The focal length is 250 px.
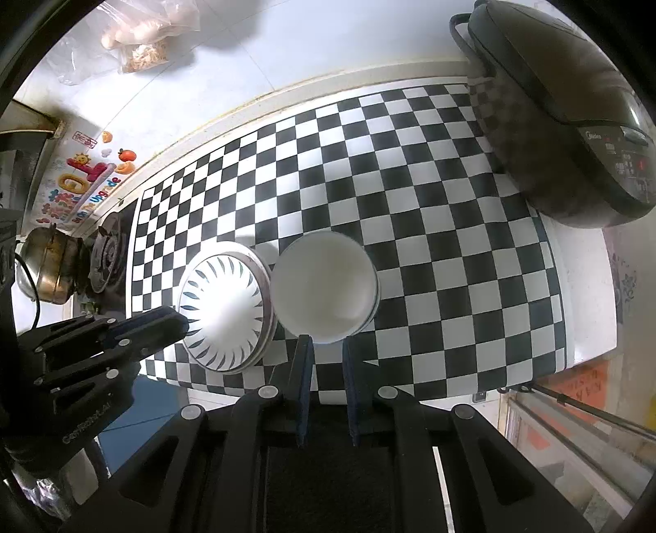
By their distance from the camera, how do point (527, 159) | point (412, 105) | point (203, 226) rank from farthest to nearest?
point (203, 226)
point (412, 105)
point (527, 159)

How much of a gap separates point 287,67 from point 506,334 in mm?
589

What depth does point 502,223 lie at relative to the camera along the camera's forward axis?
11.37 inches

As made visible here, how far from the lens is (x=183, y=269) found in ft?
1.51

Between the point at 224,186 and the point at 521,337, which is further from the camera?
the point at 224,186

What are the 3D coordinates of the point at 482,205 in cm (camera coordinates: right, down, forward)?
(22.4, -10.4, 30.3)

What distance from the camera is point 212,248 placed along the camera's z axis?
391 millimetres

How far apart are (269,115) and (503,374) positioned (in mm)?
646

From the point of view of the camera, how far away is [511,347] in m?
0.26

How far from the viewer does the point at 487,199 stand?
30.1 centimetres

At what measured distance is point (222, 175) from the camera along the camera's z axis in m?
0.47

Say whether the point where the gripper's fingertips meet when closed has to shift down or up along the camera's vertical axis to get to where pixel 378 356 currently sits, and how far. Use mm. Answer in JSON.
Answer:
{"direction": "down", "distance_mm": 68}

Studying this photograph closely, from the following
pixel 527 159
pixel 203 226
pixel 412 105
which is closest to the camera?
pixel 527 159

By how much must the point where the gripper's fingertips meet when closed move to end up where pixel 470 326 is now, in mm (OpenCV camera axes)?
(185, 26, 157)

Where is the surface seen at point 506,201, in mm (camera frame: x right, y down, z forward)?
(265, -113, 290)

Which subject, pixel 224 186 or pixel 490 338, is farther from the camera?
pixel 224 186

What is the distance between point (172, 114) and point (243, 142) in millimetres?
205

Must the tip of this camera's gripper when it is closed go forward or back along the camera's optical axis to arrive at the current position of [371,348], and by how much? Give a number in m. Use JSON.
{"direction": "forward", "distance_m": 0.195}

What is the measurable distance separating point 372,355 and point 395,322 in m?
0.05

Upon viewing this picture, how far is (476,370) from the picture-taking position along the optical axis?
273 millimetres

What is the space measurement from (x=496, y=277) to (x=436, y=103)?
32.8 cm

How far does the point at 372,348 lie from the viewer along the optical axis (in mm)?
324

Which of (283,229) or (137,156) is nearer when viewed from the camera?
(283,229)

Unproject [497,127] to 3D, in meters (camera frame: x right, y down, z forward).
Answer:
(0.259, -0.228, 0.265)

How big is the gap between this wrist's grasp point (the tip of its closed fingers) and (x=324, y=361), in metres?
0.23

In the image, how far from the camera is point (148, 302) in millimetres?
485

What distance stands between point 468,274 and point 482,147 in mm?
217
